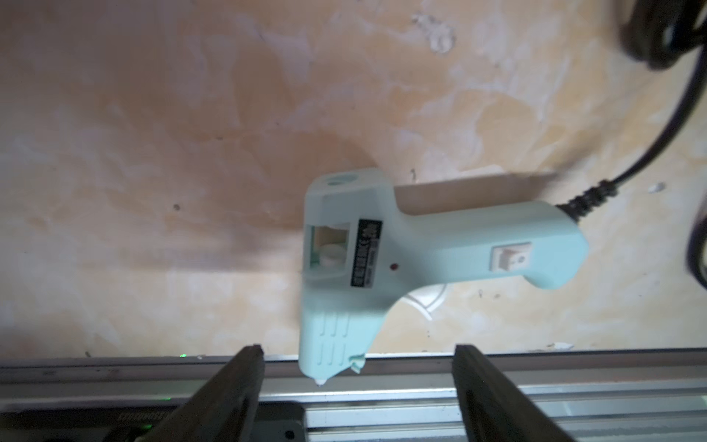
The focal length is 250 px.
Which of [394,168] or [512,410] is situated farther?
[394,168]

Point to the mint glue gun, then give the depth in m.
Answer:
(420, 248), 0.094 m

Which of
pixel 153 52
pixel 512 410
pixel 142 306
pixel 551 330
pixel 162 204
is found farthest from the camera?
pixel 551 330

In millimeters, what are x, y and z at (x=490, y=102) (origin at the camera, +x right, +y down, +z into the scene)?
(52, -42, 96)

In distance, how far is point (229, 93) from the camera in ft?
0.295

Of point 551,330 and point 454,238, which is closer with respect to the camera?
point 454,238

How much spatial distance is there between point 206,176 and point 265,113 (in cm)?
3.6

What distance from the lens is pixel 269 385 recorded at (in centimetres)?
16.4

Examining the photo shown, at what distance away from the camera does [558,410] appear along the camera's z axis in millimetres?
186

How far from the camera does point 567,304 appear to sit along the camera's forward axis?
0.479 feet

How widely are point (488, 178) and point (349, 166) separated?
62 millimetres

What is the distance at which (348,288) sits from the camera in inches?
3.91

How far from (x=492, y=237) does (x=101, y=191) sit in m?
0.158

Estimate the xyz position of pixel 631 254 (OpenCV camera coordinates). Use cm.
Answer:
(14.7, 1.8, 13.3)

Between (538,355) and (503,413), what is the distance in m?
0.143

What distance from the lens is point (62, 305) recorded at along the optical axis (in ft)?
0.412

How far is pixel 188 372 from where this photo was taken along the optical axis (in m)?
0.161

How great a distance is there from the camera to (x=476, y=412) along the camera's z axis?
0.082 meters
